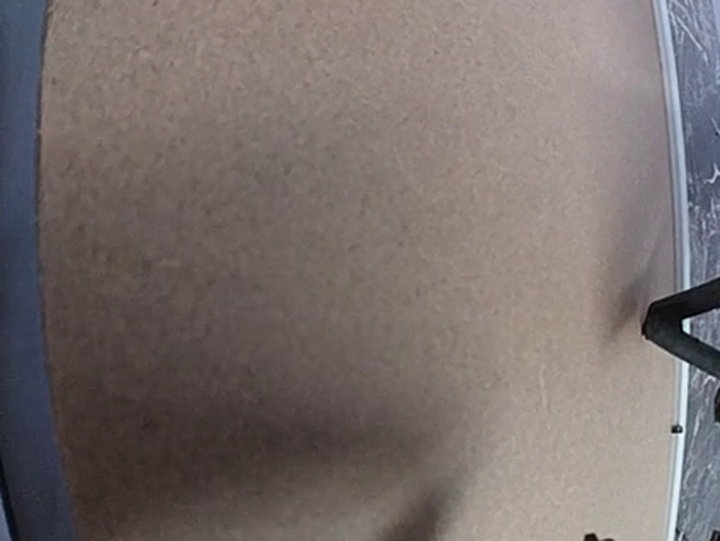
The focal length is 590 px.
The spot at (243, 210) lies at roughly 8.2 centimetres from the camera.
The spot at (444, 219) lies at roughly 12.0 centimetres from the camera.
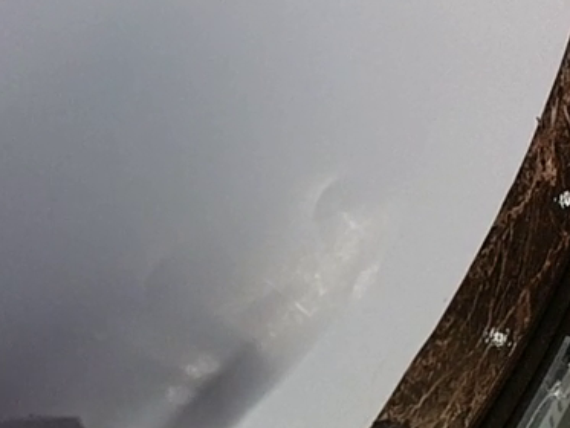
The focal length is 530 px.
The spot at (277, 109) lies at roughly 12.1 centimetres from the camera.
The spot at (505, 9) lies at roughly 18.1 centimetres from the camera.
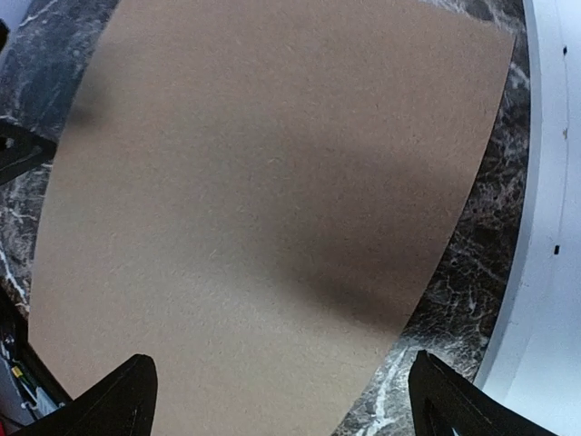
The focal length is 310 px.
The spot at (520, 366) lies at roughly 11.4 centimetres from the camera.
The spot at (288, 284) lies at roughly 15.8 centimetres from the camera.
